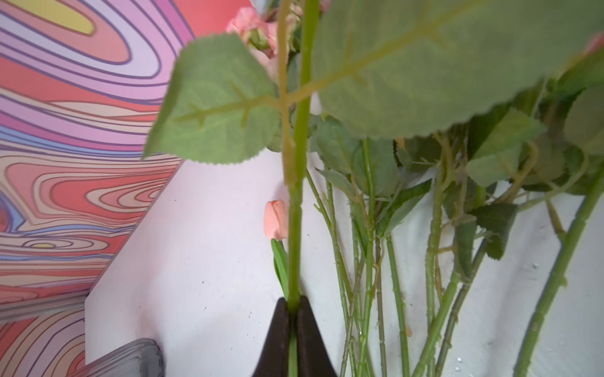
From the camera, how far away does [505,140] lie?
9.7 cm

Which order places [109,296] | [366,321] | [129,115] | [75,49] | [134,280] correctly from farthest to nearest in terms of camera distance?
[109,296], [134,280], [129,115], [75,49], [366,321]

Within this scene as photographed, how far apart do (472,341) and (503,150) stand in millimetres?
138

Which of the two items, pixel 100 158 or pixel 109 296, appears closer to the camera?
pixel 100 158

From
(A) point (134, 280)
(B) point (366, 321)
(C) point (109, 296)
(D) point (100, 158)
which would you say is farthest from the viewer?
(C) point (109, 296)

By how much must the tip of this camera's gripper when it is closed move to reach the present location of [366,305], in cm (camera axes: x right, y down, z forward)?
(7.1, 5.1, 9.9)

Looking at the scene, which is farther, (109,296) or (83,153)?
(109,296)

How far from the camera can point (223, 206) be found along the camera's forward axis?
338 mm

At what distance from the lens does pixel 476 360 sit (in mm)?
152

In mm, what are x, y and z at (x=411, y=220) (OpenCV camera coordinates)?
(108, 27, 187)

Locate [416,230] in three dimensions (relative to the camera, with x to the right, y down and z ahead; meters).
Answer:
(0.111, 0.035, 0.184)

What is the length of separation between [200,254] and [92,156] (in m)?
0.265

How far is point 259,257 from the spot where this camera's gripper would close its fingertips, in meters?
0.193

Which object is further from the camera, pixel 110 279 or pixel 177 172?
pixel 110 279

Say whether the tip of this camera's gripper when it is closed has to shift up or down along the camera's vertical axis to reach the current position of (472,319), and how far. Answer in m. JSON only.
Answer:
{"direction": "down", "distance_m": 0.040}

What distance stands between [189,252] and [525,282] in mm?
410

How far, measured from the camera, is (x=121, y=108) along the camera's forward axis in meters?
0.348

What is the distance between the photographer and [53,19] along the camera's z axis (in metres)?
0.249

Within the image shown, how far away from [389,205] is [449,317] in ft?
0.290

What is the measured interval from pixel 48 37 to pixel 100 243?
0.469 meters

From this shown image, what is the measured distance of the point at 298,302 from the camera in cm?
8.5

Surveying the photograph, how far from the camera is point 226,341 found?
0.954 feet

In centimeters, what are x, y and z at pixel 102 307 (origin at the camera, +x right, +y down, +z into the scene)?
(-49.6, 29.6, 56.0)

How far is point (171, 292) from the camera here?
15.10 inches

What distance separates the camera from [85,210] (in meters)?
0.459

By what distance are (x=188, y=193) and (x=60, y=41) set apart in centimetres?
24.8

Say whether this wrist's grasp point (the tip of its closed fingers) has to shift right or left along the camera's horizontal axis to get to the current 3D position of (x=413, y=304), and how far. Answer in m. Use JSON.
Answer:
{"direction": "right", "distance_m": 0.105}
